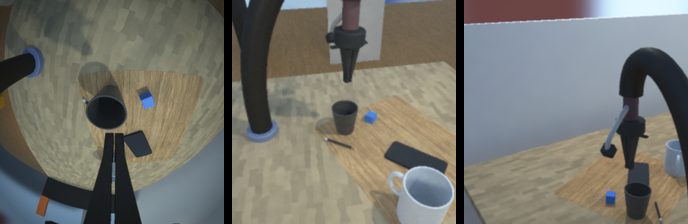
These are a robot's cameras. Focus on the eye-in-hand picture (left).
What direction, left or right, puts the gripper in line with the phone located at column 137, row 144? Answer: right
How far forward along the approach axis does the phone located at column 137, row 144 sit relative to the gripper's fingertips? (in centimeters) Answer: 14.0
